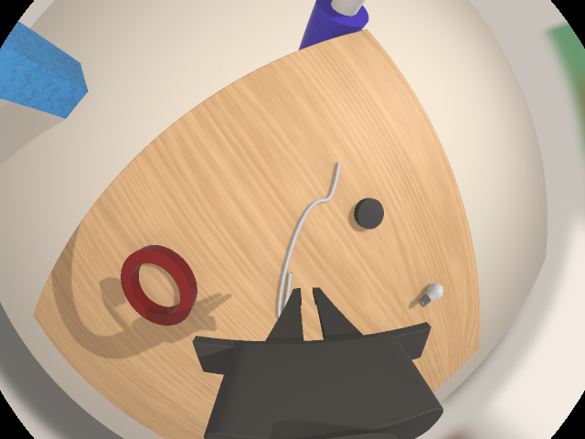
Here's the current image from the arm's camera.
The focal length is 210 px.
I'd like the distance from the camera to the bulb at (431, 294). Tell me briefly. About 0.294 m from the camera.
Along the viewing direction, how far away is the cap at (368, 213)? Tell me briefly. Maybe 0.262 m.
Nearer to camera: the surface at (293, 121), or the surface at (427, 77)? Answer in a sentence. The surface at (293, 121) is closer to the camera.
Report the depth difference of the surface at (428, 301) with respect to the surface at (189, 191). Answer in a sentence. The gap is 0.060 m.
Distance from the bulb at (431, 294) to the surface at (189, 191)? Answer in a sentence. I get 0.406 m.
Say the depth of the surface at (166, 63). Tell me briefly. About 0.909 m.
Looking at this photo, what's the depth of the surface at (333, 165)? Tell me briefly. 0.257 m from the camera.
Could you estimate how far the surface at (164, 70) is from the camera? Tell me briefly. About 0.917 m from the camera.
